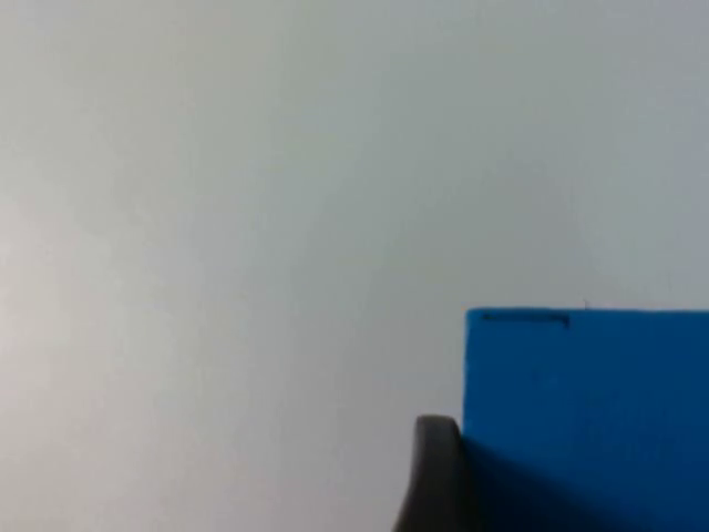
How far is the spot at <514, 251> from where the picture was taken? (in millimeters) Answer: about 204 millimeters
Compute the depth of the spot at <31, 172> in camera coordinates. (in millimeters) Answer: about 246 millimeters
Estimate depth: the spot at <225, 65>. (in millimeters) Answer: about 237 millimeters
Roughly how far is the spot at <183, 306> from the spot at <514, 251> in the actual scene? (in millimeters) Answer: about 108 millimeters
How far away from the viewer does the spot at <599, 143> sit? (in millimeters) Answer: about 204 millimeters
